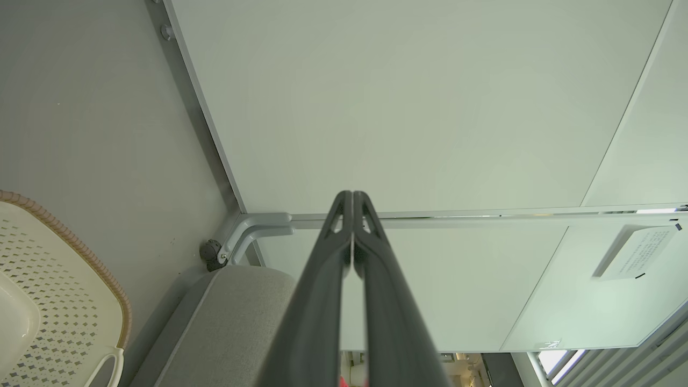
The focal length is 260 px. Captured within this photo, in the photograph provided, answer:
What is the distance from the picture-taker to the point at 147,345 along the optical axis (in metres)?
0.587

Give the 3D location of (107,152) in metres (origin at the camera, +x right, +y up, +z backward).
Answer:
(-0.483, 0.065, -0.516)

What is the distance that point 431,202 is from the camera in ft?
2.864

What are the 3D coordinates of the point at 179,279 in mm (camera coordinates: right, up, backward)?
(-453, -259, -704)

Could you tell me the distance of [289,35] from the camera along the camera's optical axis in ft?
2.020

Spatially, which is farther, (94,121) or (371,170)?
(371,170)

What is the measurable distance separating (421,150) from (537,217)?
50.6 cm

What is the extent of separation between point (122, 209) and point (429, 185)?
2.629 feet

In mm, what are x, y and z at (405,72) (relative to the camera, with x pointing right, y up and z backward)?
(149, 278, -648)

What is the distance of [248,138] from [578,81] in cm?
88.2

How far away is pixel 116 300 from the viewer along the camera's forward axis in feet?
1.234

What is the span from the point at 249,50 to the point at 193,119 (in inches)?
11.52

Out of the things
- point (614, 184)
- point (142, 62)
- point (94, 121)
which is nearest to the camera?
point (94, 121)

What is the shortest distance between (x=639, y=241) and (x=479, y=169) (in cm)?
78.8

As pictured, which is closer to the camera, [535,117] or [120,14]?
[120,14]

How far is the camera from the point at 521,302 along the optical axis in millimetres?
1176

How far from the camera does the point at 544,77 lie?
24.80 inches

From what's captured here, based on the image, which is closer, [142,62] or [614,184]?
[142,62]

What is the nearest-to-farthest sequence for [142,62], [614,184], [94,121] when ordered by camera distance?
[94,121]
[142,62]
[614,184]

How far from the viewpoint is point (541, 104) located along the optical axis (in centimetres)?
66.9

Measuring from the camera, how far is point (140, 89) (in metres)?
0.593

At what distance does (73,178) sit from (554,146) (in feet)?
3.705

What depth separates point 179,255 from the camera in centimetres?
71.0
